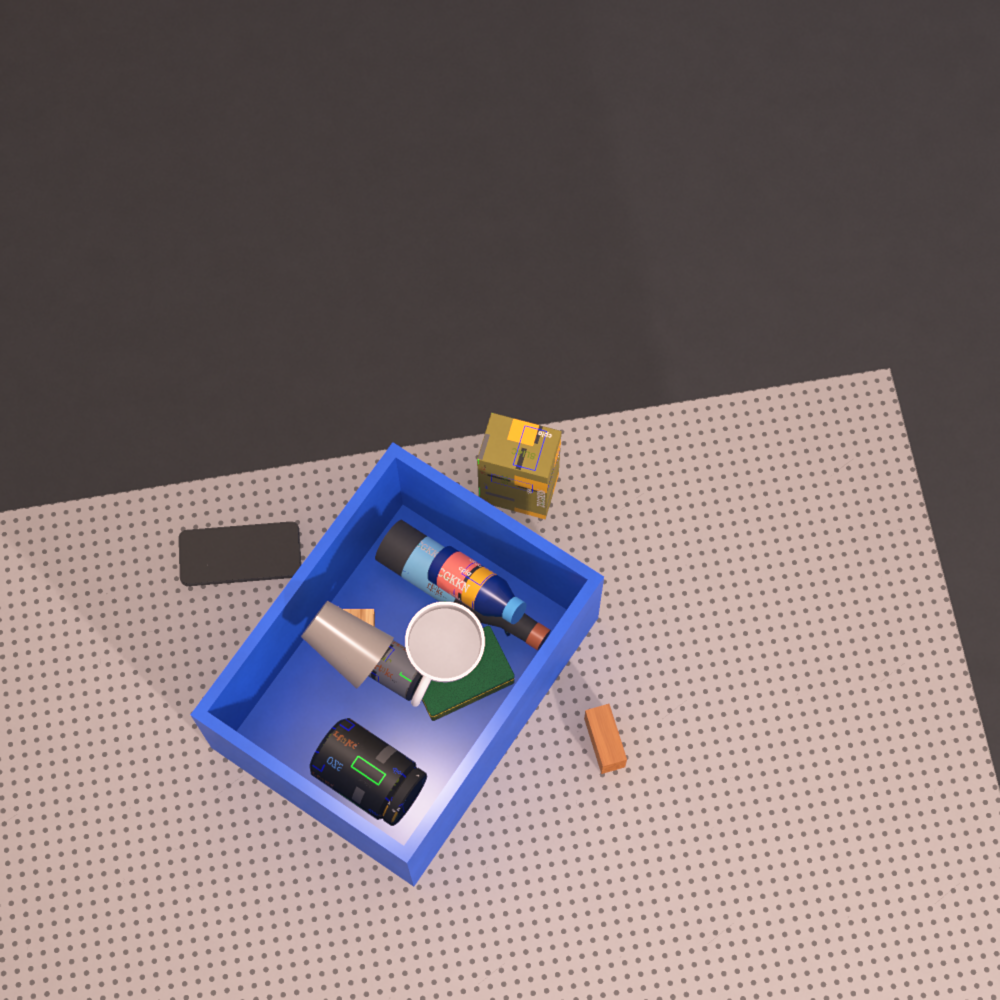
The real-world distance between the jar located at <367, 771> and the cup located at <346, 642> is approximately 0.16 m.
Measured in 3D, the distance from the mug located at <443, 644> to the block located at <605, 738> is 0.22 m.
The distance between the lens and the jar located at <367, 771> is 2.33 m.
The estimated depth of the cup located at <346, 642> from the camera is 2.27 m.
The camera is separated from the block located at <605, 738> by 2.38 m.
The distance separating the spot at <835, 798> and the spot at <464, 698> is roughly 0.46 m.
